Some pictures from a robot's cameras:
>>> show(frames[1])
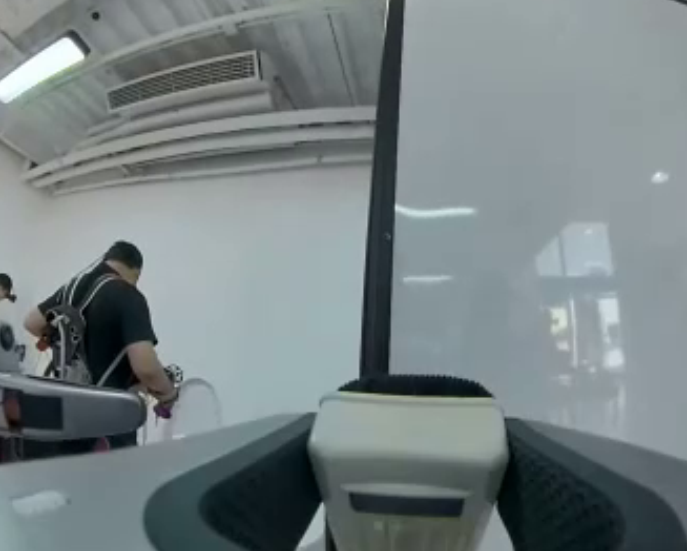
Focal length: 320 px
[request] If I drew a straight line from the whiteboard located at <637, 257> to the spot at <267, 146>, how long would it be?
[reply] approx 8.4 ft
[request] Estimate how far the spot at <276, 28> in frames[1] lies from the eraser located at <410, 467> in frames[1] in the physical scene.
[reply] approx 7.4 ft
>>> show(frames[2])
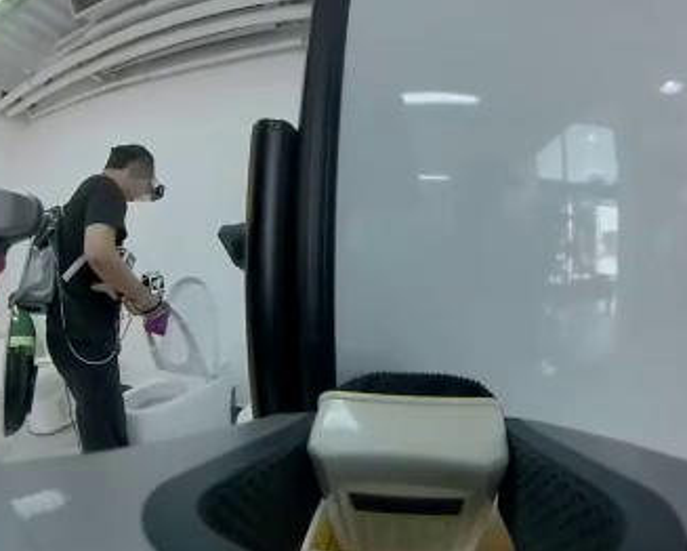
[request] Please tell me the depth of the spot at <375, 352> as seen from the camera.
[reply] It's 0.5 ft away.
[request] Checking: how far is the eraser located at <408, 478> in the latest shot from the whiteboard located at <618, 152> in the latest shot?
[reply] approx 0.6 ft
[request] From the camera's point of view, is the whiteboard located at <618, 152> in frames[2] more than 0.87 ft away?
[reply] No.
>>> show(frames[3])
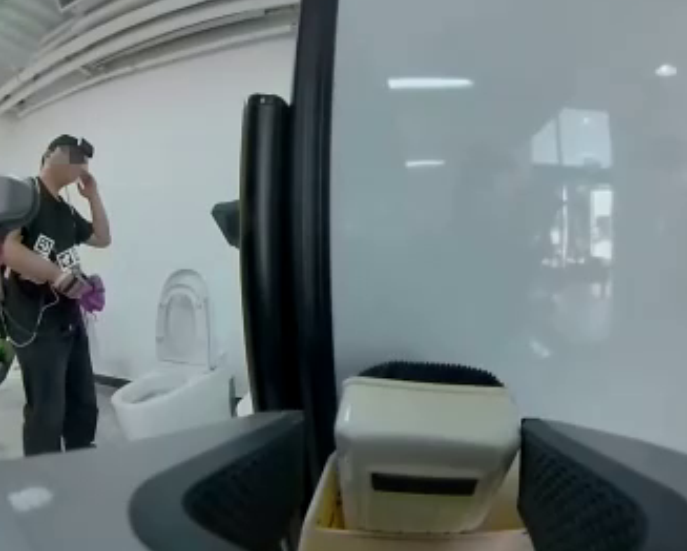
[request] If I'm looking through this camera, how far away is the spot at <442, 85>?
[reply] I'd estimate 0.4 ft.
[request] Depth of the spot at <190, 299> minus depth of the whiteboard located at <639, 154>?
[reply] Close to 5.6 ft.
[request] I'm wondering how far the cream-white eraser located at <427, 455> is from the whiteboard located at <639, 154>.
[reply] That's roughly 0.5 ft.
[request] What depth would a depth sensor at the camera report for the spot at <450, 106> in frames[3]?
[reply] Its depth is about 0.4 ft.
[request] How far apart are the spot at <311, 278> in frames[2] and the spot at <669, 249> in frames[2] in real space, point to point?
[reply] Around 0.6 ft, point to point.
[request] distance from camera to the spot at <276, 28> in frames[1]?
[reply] The depth is 5.4 ft.
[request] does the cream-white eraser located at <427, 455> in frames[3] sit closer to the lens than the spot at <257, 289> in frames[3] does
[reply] Yes.
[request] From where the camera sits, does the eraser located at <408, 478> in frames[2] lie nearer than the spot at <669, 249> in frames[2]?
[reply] Yes.
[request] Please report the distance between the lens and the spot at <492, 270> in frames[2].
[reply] About 0.4 ft.
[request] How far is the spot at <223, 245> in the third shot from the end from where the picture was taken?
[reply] Roughly 8.2 ft from the viewpoint.
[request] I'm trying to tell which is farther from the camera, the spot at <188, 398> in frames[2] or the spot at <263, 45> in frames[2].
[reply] The spot at <263, 45> in frames[2], I'd say.
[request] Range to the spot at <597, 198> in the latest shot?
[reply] Roughly 0.4 ft.
